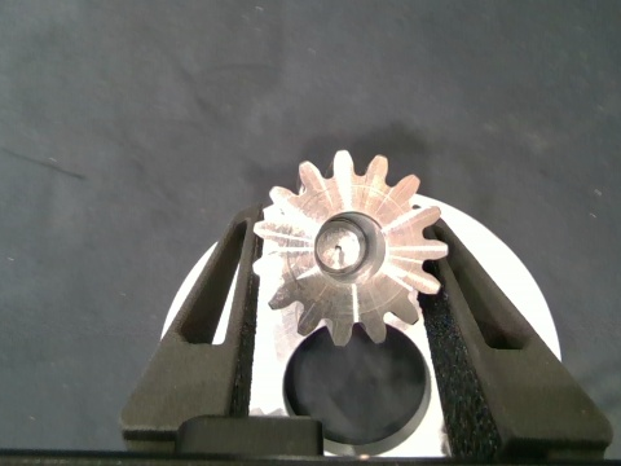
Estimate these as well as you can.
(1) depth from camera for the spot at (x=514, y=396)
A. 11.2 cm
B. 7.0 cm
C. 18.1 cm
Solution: B
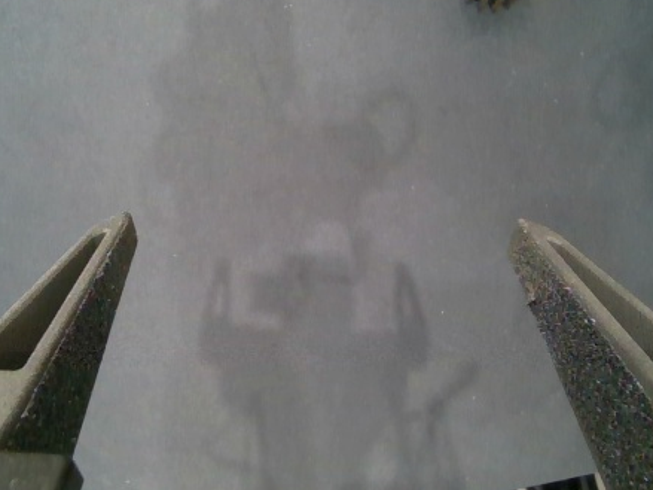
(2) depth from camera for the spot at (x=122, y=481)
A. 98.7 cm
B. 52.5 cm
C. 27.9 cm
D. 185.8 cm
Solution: C
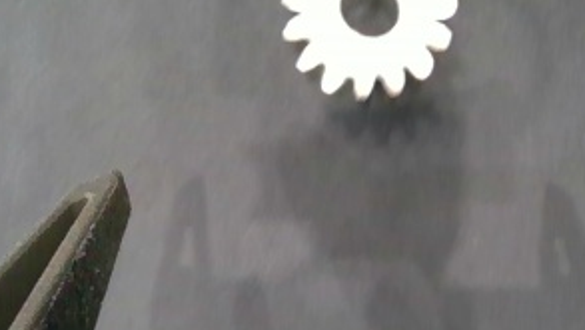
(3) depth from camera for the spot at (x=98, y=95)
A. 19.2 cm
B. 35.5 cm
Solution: A
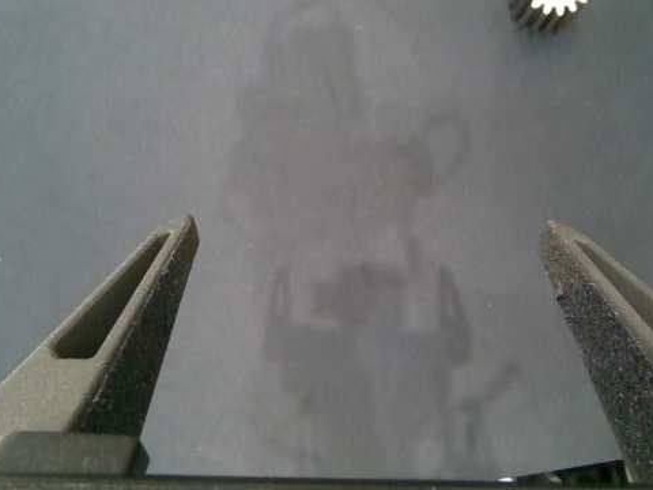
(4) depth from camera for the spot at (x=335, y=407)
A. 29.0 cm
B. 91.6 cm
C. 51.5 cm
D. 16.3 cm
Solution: A
